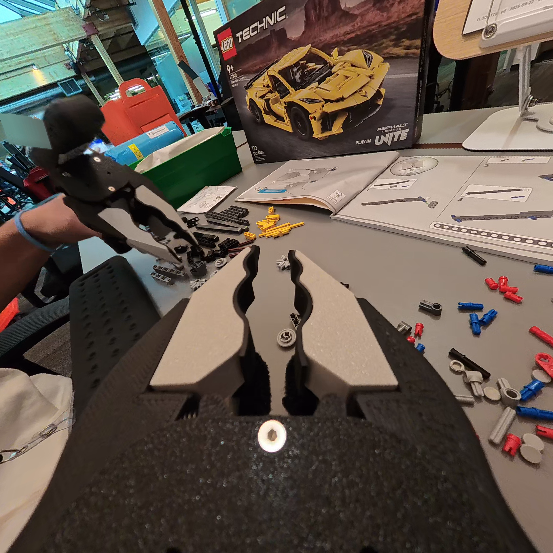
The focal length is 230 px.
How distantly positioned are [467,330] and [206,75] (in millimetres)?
6409

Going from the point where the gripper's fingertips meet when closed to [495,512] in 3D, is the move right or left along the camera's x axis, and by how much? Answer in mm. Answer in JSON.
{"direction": "right", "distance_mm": 41}

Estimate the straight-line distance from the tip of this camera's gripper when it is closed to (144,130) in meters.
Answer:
1.45

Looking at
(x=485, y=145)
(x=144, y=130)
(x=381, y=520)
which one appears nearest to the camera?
(x=381, y=520)

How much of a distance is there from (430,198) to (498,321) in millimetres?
182

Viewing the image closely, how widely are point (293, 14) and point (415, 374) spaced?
1.841 ft

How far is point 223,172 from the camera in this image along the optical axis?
59.9cm

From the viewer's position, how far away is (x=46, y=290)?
1.08 m

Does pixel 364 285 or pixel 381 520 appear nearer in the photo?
pixel 381 520

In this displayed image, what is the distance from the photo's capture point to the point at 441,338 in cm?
17.7

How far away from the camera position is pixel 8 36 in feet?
15.45

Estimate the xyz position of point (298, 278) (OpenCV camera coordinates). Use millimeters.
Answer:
(10, 1, 107)

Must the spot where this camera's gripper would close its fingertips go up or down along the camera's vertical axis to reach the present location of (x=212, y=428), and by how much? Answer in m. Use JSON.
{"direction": "down", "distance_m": 0.048}

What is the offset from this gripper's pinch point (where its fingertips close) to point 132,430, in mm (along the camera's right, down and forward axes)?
(-33, 51, -98)

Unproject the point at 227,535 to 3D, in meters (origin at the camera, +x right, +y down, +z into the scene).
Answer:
(-0.008, 0.042, 0.038)

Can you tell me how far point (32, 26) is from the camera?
4892mm

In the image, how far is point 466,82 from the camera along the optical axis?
1.50 meters

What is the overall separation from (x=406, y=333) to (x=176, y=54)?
6.02 meters

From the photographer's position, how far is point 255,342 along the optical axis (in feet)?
0.74

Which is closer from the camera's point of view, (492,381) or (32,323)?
(492,381)

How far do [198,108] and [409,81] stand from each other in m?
1.54

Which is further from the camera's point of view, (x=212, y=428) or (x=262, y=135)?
(x=262, y=135)

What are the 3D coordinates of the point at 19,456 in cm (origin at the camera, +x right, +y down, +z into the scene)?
(-21.8, 15.2, 19.6)

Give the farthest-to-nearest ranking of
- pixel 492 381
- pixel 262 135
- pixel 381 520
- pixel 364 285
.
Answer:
1. pixel 262 135
2. pixel 364 285
3. pixel 492 381
4. pixel 381 520

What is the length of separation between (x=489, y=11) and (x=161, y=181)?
0.57 metres

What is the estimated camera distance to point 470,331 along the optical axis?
0.17 m

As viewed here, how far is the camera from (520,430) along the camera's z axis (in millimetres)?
130
